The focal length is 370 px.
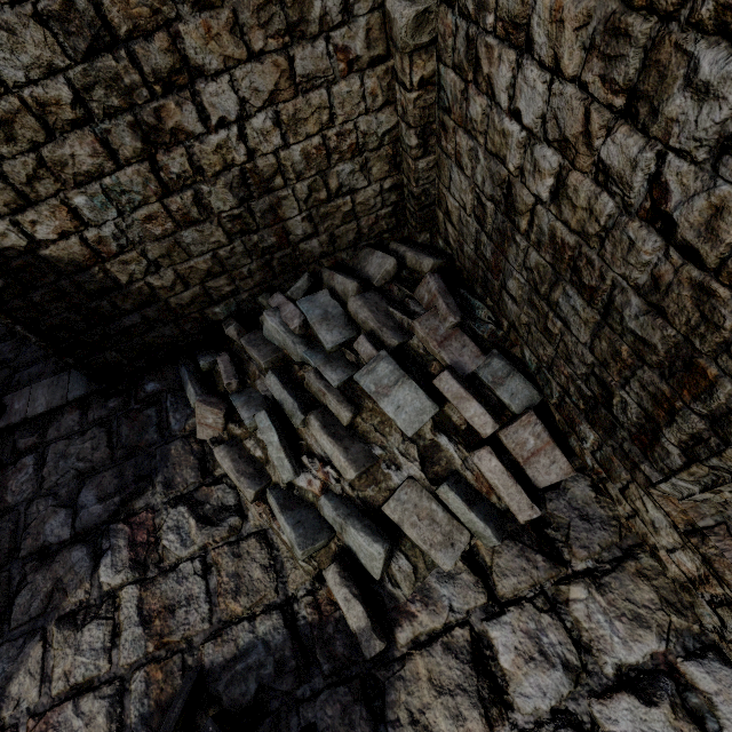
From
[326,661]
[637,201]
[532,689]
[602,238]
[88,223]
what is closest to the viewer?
[637,201]

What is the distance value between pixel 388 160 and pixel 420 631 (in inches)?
213

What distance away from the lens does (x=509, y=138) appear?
10.1 feet

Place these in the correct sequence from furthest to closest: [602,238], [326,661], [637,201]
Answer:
[326,661]
[602,238]
[637,201]

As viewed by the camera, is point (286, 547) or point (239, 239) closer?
point (286, 547)

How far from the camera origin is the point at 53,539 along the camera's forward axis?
492 centimetres

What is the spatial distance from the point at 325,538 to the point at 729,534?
3433 mm

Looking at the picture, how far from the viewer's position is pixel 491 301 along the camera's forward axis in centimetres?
462

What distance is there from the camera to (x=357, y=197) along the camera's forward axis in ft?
16.3

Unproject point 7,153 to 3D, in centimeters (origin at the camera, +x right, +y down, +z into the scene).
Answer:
(-336, -199, 343)

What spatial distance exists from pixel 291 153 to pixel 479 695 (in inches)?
231

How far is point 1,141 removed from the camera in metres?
3.34

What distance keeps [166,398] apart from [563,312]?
5.59 m

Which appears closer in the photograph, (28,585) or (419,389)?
(419,389)

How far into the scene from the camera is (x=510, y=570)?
12.4ft

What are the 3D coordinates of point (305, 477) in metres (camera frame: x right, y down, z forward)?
(-0.70, 1.29, 4.25)

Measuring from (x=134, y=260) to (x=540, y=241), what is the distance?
4693 mm

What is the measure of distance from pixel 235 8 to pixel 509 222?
3.08m

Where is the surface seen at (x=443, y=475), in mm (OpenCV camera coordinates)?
(858, 1214, 4066)

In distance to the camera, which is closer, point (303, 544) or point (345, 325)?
point (303, 544)

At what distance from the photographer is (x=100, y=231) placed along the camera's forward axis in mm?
4223

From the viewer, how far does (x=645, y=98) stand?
1.93 meters

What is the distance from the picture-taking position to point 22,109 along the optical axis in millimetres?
3227
